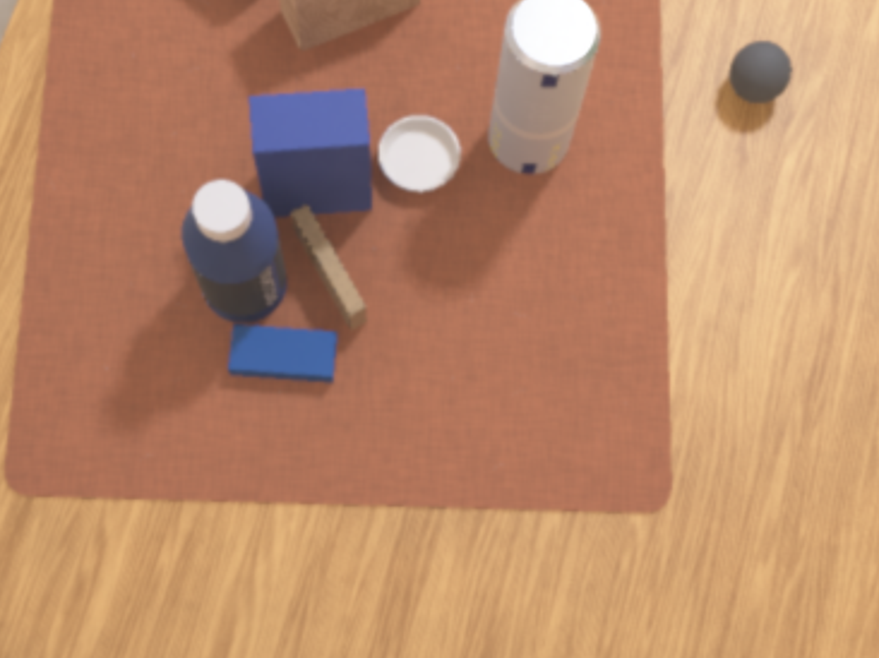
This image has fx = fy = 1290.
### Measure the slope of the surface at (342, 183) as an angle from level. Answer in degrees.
90 degrees.

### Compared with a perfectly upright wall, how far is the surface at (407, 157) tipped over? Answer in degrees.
90 degrees.

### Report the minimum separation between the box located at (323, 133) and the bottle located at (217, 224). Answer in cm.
1.9 cm.

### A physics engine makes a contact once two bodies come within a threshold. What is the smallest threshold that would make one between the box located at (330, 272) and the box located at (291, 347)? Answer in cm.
1.0 cm.

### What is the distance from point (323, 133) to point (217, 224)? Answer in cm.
9.0 cm.

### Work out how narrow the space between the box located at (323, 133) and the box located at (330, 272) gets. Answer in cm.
0.5 cm.

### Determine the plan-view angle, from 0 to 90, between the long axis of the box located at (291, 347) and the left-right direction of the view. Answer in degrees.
4 degrees.

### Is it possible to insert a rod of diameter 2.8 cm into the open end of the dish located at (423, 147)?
Yes.

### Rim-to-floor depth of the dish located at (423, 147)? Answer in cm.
0.9 cm.

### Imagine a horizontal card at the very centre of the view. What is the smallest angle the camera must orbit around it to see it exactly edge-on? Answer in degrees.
71 degrees.

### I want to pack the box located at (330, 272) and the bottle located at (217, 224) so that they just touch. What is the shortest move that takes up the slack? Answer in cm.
1.7 cm.

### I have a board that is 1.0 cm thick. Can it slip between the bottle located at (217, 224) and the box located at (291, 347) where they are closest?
No.

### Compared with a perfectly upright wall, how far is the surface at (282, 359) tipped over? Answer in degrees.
89 degrees.

